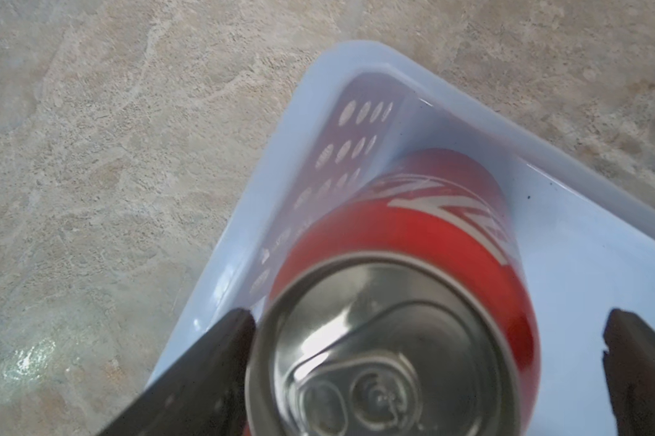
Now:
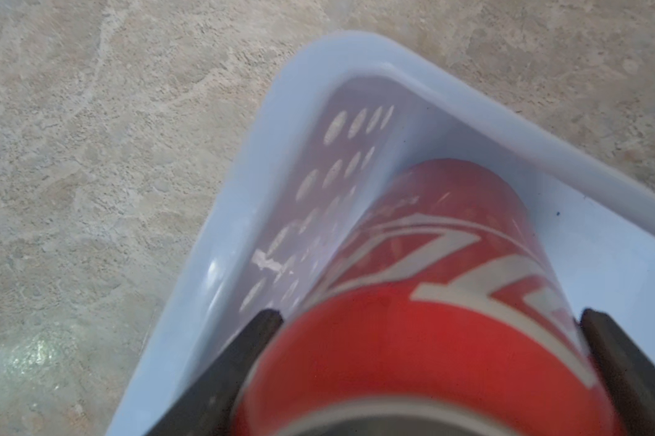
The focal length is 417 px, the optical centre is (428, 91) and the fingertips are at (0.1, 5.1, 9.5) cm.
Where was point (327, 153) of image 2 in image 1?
[340, 133]
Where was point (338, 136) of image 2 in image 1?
[349, 119]
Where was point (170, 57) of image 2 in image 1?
[206, 61]
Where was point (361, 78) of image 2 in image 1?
[368, 74]
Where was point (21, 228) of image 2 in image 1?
[72, 204]
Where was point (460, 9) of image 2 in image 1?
[450, 25]
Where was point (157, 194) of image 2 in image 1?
[191, 176]
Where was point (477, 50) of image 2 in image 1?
[463, 59]
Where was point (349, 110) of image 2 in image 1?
[358, 100]
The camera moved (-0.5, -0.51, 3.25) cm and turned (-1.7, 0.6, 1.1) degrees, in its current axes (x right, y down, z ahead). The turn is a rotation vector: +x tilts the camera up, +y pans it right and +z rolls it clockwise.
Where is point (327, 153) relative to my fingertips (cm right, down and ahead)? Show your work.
Same point in image 1: (340, 133)
Lens distortion: small
Corrected for the turn = (340, 133) rotated by (1.7, -0.6, -1.1) degrees = (336, 122)
Parallax in y = 122 - 153 = -31 px
Pixels from centre = 122 - 91 = 31 px
Depth = (focal length · move down - pixels from centre · move ahead) / parallax = (417 · (-0.51) - 31 · 3.25) / (-31) = (-212.67 - 100.75) / (-31) = -313.42 / (-31) = 10.1 cm
Right of the camera = (x - centre x) · depth / focal length = (327 - 428) · 10.1 / 417 = -2.4 cm
Down from the camera = (y - centre y) · depth / focal length = (153 - 91) · 10.1 / 417 = 1.5 cm
Offset = (right, down, depth) - fingertips = (-2.4, 1.5, 10.1) - (0.1, 5.1, 9.5) = (-2.5, -3.6, 0.6) cm
Between the fingers? no
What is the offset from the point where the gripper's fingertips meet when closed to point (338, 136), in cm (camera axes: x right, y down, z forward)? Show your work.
Same point in image 1: (349, 119)
Lens distortion: small
Corrected for the turn = (349, 119) rotated by (1.7, -0.6, -1.1) degrees = (345, 108)
Parallax in y = 108 - 136 = -28 px
Pixels from centre = 108 - 91 = 17 px
Depth = (focal length · move down - pixels from centre · move ahead) / parallax = (417 · (-0.51) - 17 · 3.25) / (-28) = (-212.67 - 55.25) / (-28) = -267.92 / (-28) = 9.6 cm
Right of the camera = (x - centre x) · depth / focal length = (338 - 428) · 9.6 / 417 = -2.1 cm
Down from the camera = (y - centre y) · depth / focal length = (136 - 91) · 9.6 / 417 = 1.0 cm
Offset = (right, down, depth) - fingertips = (-2.1, 1.0, 9.6) - (0.1, 5.1, 9.5) = (-2.2, -4.1, 0.1) cm
Between the fingers? no
